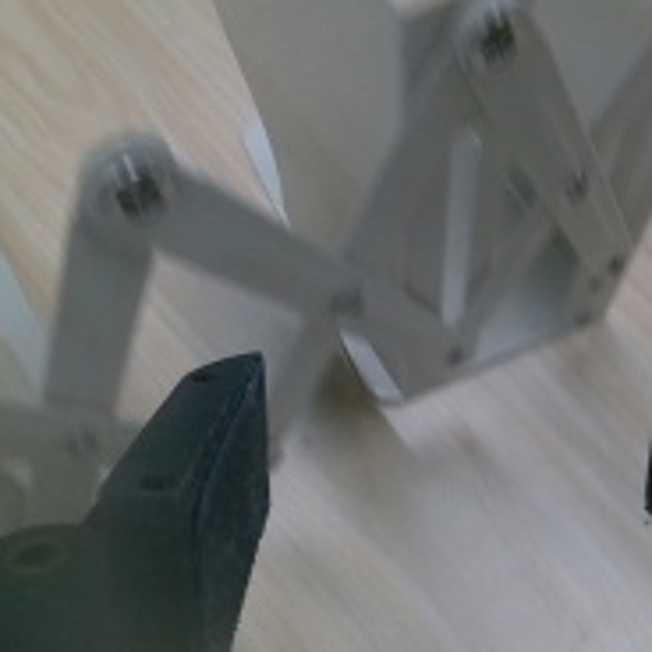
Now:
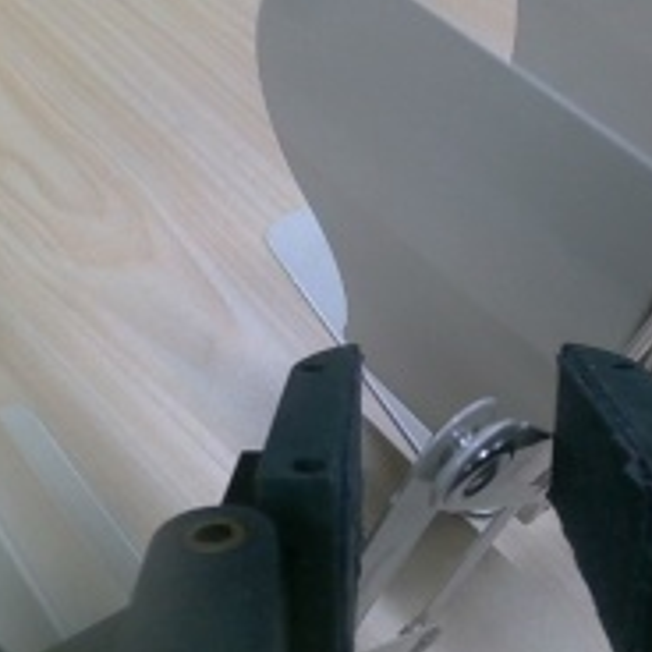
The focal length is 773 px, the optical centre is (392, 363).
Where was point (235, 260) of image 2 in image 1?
[207, 150]
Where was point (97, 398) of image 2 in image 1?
hidden
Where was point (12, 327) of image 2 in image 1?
out of view
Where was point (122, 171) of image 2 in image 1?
[113, 67]
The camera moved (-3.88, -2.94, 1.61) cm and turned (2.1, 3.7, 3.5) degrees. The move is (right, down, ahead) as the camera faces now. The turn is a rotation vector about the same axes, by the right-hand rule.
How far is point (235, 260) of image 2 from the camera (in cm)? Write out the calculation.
In image 1: (207, 150)
Lens distortion: small
Corrected for the turn = (207, 150) rotated by (-2.1, -3.7, -3.5) degrees = (143, 190)
Parallax in x = 143 − 235 = -92 px
Pixels from centre = 143 − 392 = -249 px
Depth = (focal length × move right − pixels from centre × move ahead) / parallax = (773 × (-3.88) − (-249) × 1.61) / (-92) = (-2999.24 − (-400.89)) / (-92) = -2598.35 / (-92) = 28.2 cm
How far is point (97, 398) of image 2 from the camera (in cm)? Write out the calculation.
In image 1: hidden, so can't triangulate
Estimated depth ≈ 25.4 cm
